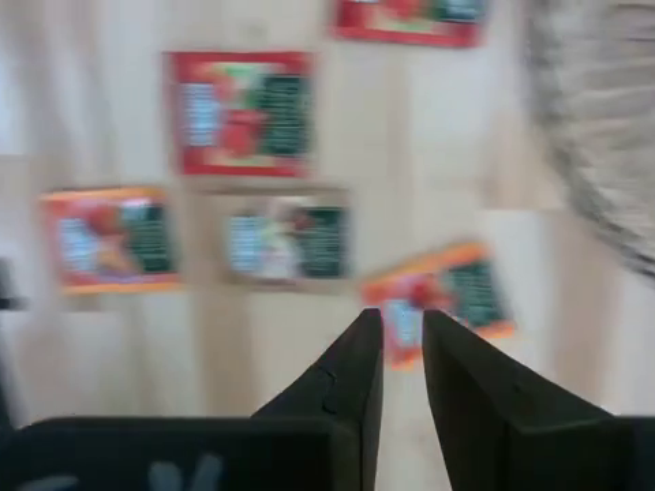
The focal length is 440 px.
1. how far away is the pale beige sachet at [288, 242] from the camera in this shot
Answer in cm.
26.5 centimeters
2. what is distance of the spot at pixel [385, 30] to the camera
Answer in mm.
222 millimeters
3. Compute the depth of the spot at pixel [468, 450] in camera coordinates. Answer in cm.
7.3 centimeters
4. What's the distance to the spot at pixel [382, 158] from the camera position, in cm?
24.4 centimeters
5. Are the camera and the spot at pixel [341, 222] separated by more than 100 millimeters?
Yes
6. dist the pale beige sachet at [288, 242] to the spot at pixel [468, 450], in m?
0.201 meters
